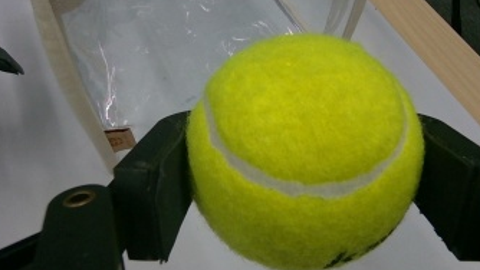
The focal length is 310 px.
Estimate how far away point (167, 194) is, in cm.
7.2
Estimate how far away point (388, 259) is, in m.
0.259
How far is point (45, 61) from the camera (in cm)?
31.5
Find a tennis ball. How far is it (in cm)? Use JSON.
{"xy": [306, 145], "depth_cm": 6.7}
